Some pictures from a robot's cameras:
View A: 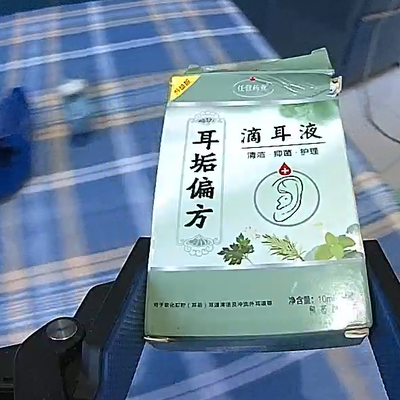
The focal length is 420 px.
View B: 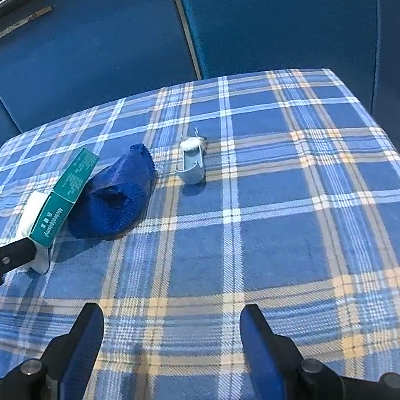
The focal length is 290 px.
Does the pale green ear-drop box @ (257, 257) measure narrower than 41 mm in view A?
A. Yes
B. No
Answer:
B. No
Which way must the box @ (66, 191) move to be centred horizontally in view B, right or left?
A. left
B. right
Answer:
B. right
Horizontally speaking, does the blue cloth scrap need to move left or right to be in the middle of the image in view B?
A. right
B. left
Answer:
A. right
